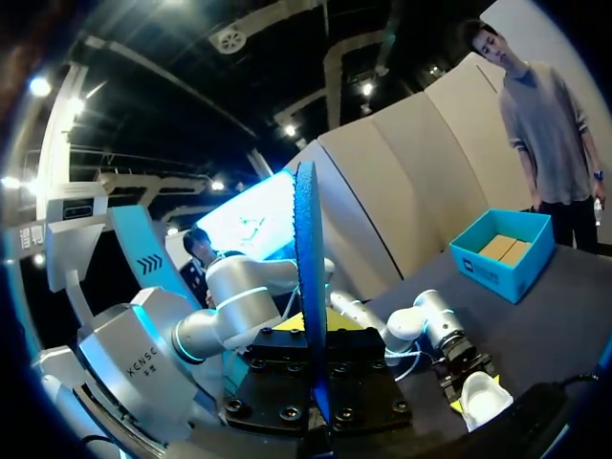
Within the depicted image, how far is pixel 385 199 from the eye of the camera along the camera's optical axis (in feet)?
6.18

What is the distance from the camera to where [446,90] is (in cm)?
145.0

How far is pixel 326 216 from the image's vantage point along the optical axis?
206.5 cm

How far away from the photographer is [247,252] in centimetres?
178.9

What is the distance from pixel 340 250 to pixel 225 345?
6.102 ft

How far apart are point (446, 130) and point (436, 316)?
2.29 m

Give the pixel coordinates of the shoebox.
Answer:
(502, 253)

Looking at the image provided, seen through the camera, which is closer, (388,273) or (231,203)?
(231,203)

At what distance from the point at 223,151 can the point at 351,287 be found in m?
3.74

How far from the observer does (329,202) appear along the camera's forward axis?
1985mm

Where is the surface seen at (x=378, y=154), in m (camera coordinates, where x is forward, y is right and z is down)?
(1.877, 0.598, -0.823)

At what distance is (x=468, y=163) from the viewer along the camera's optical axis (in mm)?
1811

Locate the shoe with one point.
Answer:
(483, 398)

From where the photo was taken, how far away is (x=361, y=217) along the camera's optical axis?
6.210 feet

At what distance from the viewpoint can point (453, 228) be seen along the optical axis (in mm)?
1991

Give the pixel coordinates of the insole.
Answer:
(308, 286)

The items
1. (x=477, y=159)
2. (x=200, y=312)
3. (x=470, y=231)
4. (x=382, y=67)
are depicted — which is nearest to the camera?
(x=200, y=312)

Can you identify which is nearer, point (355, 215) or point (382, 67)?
point (355, 215)

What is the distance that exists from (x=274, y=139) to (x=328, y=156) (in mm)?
2951

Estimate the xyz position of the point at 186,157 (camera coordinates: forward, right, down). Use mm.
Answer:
(3169, -2648, -1557)
